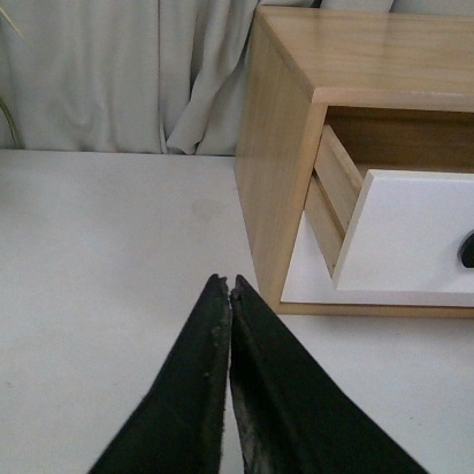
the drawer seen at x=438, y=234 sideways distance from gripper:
right: 13.1 cm
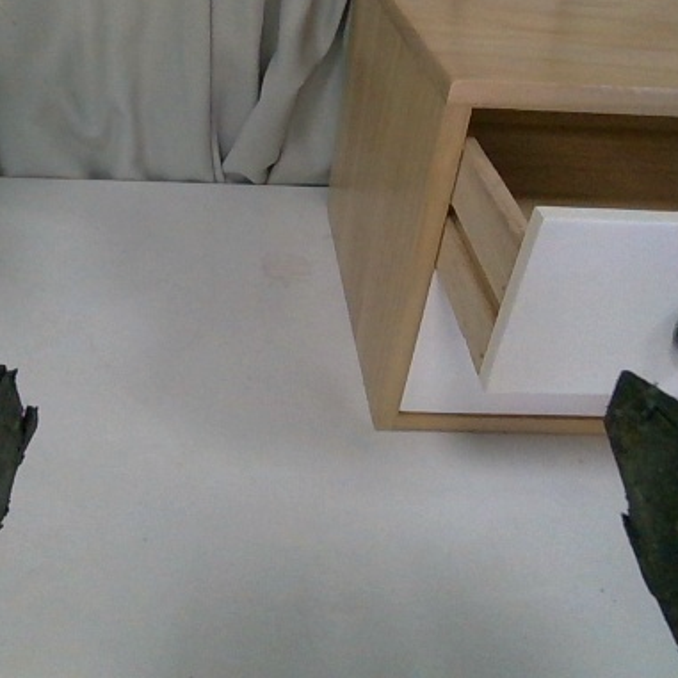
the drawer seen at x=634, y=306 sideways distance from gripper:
right: 12.7 cm
